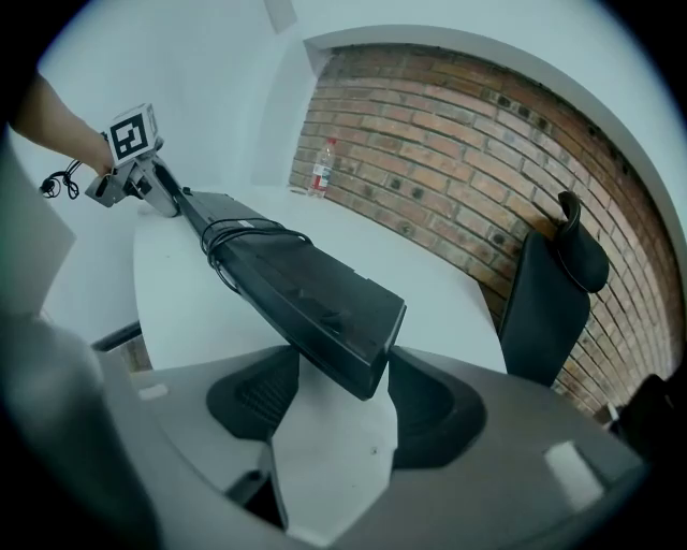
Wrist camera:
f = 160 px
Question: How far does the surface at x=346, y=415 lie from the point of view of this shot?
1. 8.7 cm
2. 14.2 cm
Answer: 1

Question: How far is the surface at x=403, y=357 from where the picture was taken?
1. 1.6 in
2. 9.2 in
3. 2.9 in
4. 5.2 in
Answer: 3

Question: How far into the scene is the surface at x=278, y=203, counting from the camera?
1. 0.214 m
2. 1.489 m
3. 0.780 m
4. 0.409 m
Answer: 4

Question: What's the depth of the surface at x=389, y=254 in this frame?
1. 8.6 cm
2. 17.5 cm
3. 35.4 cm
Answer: 3

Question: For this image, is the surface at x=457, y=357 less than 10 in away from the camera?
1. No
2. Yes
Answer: 2

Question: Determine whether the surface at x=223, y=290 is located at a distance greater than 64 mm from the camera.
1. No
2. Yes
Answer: 2

